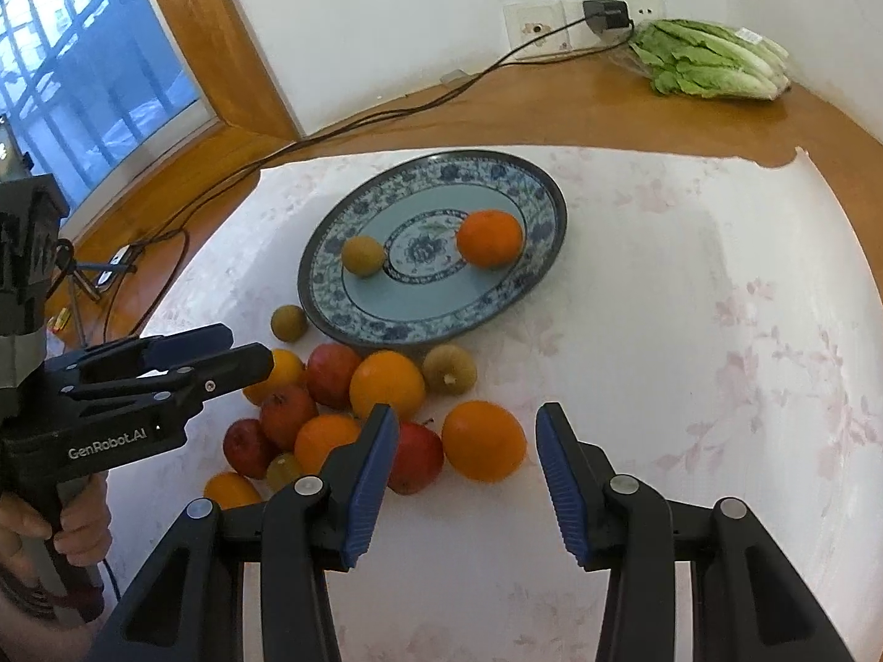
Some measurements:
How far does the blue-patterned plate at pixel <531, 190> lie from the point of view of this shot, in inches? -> About 9.5 inches.
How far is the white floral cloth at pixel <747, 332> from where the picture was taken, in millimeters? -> About 156 millimeters.
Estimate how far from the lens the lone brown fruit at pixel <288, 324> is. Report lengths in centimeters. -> About 21.6 centimeters.
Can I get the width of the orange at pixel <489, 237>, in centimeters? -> About 3.7 centimeters.
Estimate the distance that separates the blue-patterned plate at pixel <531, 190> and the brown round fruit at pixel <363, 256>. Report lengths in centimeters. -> About 11.7 centimeters.
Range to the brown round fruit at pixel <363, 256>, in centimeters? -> About 22.6 centimeters.
